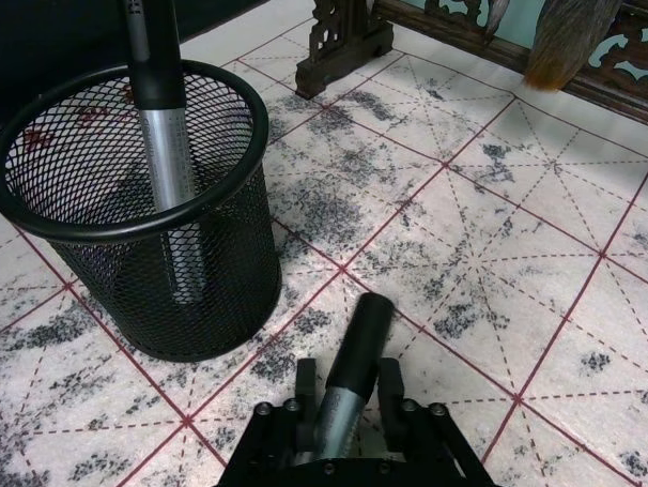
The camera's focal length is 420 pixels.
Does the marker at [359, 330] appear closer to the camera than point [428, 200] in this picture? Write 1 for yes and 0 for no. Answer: 1
